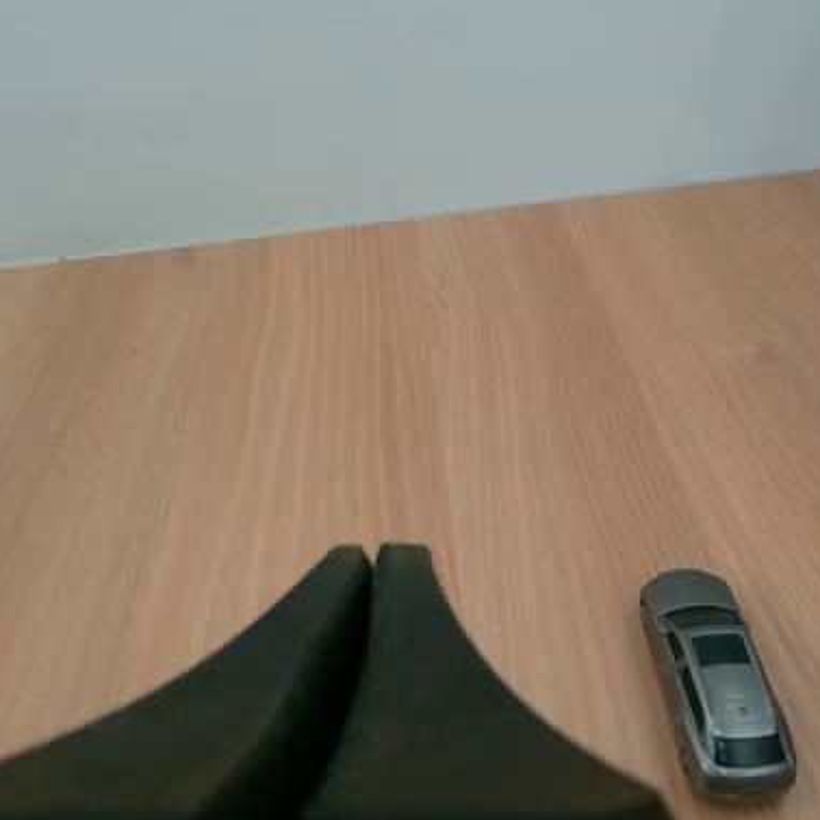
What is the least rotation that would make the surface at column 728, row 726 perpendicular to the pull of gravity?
approx. 14°
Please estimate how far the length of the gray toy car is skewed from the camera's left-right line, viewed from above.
approx. 89°
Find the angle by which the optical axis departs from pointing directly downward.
approx. 51°
